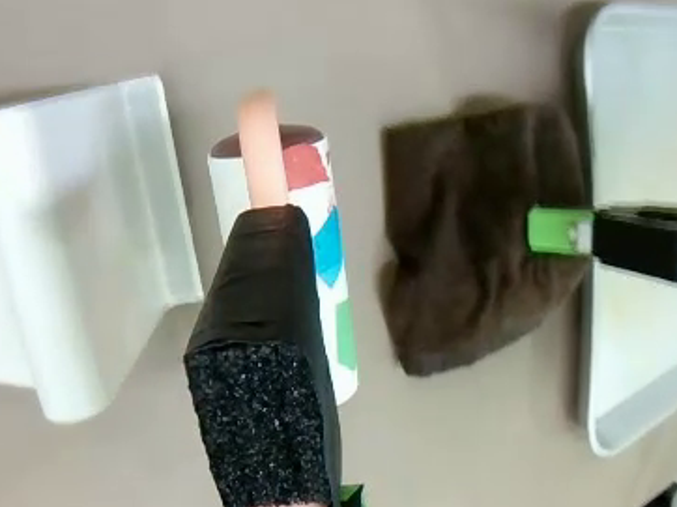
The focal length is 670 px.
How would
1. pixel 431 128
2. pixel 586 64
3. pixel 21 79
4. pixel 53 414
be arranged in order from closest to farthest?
pixel 53 414, pixel 21 79, pixel 431 128, pixel 586 64

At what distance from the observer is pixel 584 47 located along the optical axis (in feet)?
1.476

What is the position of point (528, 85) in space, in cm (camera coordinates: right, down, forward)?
(13.2, -11.8, 44.9)

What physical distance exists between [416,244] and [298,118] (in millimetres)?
106

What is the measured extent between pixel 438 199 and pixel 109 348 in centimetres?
23.1

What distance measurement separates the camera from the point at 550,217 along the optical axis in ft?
1.177

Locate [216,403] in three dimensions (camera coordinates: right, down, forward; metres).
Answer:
(-0.018, 0.022, 0.096)

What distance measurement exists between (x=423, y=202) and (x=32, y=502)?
0.278 metres

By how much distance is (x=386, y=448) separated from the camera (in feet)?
1.425

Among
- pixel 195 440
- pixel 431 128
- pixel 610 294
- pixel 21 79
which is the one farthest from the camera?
pixel 610 294

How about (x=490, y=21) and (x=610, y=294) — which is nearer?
(x=490, y=21)

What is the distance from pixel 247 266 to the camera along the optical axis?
0.126 m

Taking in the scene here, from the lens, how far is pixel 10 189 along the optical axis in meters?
0.197

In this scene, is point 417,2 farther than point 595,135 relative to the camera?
No

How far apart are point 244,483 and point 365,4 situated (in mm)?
323

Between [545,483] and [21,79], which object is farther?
[545,483]

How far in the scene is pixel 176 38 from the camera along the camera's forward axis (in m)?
0.312

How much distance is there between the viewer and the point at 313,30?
0.352 m

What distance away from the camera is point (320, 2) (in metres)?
0.352

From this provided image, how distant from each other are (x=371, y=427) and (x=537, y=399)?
0.554 ft

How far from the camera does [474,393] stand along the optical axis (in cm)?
47.3

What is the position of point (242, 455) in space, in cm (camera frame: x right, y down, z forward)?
(-1.4, 3.1, 9.9)

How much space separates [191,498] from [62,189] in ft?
0.711
